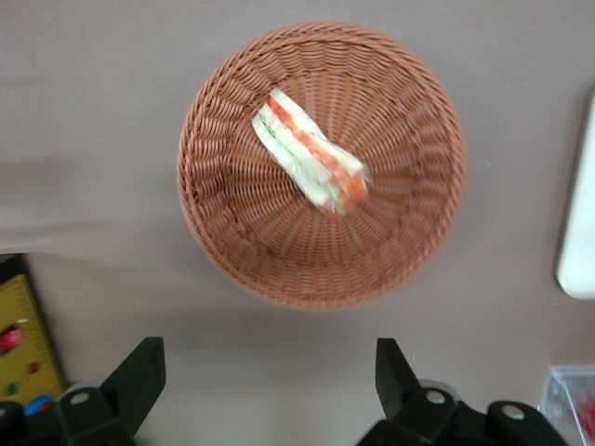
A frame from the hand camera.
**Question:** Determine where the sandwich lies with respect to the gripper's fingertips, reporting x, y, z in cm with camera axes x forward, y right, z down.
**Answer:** (17.0, 2.2, -11.2)

